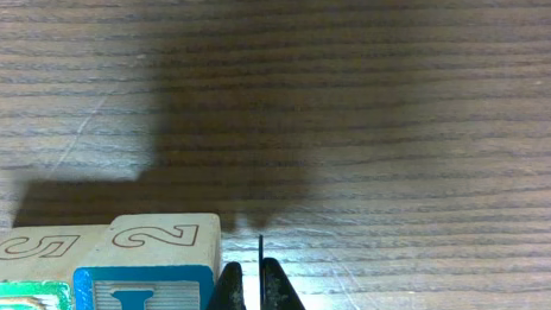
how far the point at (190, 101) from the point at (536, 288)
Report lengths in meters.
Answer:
Close to 0.117 meters.
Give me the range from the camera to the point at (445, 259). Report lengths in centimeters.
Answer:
11.8 centimeters.
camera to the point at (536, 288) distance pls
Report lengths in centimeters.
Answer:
It's 12.3 centimeters away.
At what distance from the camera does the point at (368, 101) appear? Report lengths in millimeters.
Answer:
106 millimeters.
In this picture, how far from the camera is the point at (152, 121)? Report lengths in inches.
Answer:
The point at (152, 121) sits about 4.0 inches away.
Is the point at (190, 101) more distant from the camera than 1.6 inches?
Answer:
Yep
